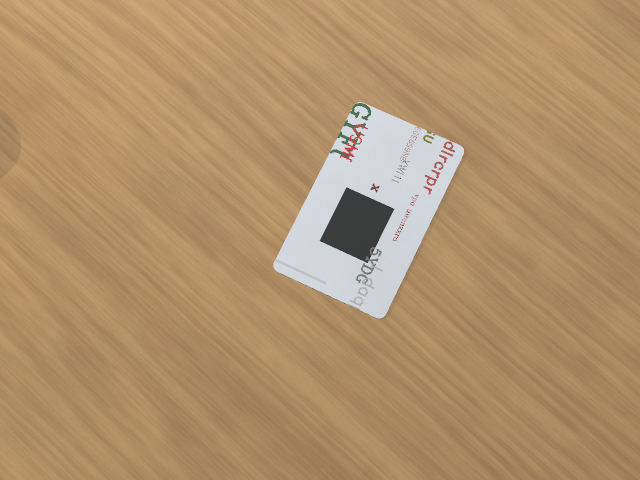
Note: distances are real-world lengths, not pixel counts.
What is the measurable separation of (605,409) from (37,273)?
25.2cm

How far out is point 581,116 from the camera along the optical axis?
590 mm

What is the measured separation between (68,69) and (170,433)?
17.4cm

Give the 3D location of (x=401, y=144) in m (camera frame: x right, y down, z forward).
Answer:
(0.036, -0.042, 0.591)

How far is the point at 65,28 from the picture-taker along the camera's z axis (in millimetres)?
617

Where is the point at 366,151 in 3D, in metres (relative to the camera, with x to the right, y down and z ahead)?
(0.021, -0.039, 0.592)

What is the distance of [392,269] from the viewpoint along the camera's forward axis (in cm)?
57.7

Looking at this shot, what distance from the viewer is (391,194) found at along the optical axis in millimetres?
586

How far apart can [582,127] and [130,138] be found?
202mm

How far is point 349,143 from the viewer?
593 mm

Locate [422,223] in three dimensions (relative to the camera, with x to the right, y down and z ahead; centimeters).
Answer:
(4.5, -0.7, 58.2)

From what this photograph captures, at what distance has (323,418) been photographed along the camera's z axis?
1.850ft

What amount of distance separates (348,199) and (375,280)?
0.038 m

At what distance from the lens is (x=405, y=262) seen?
57.8 centimetres

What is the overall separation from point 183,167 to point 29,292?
0.286 ft

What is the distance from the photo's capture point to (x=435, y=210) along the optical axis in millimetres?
583

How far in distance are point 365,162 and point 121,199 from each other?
11.0 centimetres

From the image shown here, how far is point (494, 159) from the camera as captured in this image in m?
0.588
